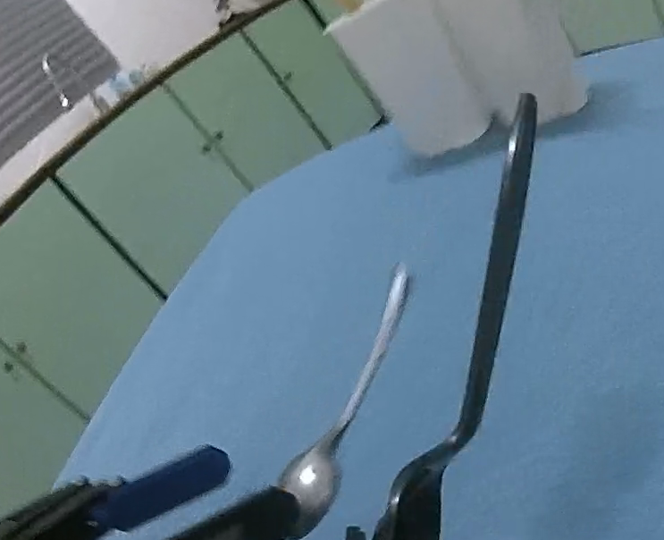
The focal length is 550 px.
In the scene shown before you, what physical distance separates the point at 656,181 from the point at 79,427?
5.087 feet

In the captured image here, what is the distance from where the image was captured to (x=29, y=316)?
53.96 inches

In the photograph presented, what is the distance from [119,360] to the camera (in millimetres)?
1541

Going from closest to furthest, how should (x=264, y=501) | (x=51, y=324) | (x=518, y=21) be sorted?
(x=264, y=501) → (x=518, y=21) → (x=51, y=324)

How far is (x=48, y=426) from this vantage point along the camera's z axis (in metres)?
1.352

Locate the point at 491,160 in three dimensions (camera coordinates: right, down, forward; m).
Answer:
(0.104, -0.077, 0.354)

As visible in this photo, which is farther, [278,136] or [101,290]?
[278,136]

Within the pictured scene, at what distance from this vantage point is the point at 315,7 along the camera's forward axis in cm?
230.8

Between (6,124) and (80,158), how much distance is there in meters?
0.696

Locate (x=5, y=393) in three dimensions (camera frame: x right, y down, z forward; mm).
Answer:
(-896, 282, 1283)

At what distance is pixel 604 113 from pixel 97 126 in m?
1.593

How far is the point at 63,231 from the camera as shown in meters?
1.473

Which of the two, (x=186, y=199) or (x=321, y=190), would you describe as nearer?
(x=321, y=190)

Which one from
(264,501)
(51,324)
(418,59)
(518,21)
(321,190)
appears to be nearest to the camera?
(264,501)

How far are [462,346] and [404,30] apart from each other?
0.235 m

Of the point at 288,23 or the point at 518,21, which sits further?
the point at 288,23

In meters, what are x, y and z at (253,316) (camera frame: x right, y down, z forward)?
(-0.054, 0.031, 0.378)

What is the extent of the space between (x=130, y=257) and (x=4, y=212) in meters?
0.427

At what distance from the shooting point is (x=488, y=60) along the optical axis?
34.5 centimetres

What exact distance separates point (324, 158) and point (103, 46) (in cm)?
212.5

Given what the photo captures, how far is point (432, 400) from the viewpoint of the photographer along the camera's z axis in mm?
210

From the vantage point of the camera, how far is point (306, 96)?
2229mm

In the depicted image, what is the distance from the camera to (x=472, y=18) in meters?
0.328
